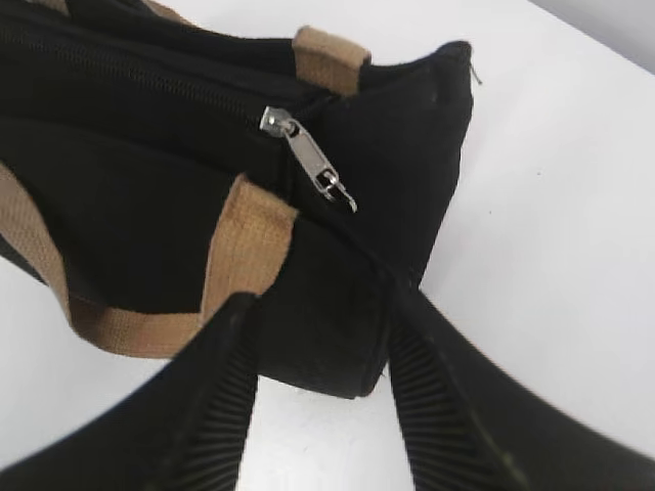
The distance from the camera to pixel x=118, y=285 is 10.0 in.
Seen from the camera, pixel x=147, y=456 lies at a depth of 2.4 in.
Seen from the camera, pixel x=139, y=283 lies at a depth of 9.6 in.
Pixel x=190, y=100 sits 6.0 in from the camera.
